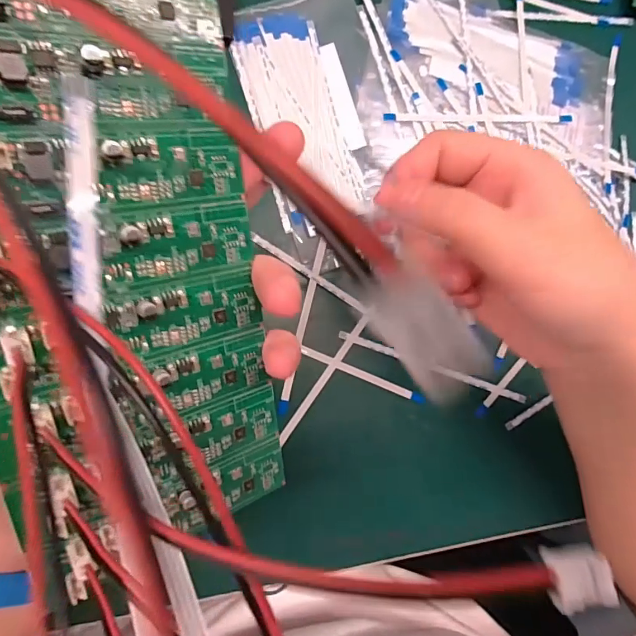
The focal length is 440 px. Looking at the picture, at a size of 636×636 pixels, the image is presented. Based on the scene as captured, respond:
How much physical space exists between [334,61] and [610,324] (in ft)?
0.693

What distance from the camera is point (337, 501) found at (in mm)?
256

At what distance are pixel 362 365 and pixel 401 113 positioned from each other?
0.150 m

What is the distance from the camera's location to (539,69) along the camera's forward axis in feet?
0.907

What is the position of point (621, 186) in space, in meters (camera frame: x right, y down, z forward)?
(0.195, -0.084, 0.279)

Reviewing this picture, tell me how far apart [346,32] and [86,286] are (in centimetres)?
25.4

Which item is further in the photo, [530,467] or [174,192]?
[530,467]

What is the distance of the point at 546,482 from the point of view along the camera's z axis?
0.259 m

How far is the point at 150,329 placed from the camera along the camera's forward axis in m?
0.134

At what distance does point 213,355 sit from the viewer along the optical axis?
0.148 metres

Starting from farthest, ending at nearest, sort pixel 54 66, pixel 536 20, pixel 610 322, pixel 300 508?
1. pixel 536 20
2. pixel 300 508
3. pixel 610 322
4. pixel 54 66

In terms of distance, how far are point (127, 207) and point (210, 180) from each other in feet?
0.087

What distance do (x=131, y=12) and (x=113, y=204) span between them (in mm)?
51

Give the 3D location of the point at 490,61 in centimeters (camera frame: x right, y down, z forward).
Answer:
(10.7, -15.9, 27.0)

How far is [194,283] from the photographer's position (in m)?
0.139

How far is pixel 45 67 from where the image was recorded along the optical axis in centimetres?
10.8

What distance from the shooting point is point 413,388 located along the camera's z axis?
0.256 m

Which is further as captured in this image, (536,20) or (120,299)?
(536,20)

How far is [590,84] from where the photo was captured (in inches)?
11.15

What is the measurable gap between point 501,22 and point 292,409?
278mm

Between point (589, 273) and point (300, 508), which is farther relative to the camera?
point (300, 508)

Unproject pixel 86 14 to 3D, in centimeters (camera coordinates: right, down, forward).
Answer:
(-5.9, -7.7, 11.2)

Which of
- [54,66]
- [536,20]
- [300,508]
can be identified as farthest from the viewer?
[536,20]
